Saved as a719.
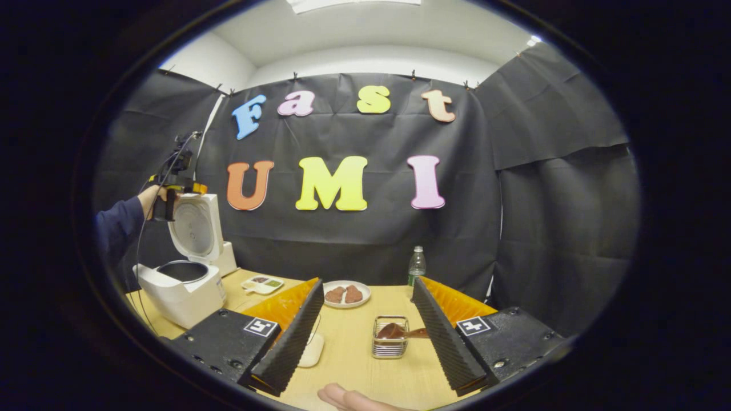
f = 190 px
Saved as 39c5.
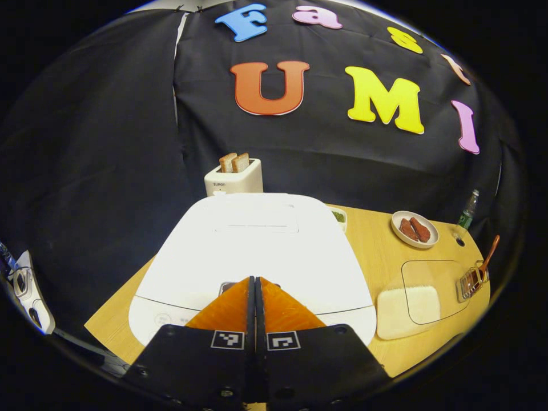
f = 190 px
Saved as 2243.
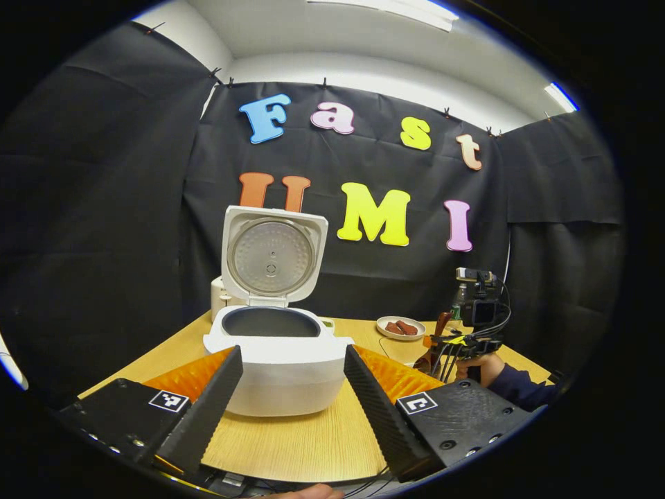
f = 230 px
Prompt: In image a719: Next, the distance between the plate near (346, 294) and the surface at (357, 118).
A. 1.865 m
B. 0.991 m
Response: B.

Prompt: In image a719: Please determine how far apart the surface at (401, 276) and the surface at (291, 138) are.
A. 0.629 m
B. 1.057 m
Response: B.

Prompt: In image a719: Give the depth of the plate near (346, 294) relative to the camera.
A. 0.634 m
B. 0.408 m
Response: A.

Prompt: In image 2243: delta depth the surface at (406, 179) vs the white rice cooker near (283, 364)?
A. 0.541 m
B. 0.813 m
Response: B.

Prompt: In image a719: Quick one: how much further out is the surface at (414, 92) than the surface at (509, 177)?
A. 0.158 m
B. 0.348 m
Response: A.

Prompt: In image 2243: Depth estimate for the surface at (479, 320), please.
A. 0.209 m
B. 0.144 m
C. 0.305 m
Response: C.

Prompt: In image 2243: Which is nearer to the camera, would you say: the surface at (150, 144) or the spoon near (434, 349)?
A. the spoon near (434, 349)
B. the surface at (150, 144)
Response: A.

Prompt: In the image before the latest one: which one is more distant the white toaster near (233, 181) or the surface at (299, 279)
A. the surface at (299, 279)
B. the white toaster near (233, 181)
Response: B.

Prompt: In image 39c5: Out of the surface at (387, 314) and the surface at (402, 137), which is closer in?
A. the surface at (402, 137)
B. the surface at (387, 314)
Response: B.

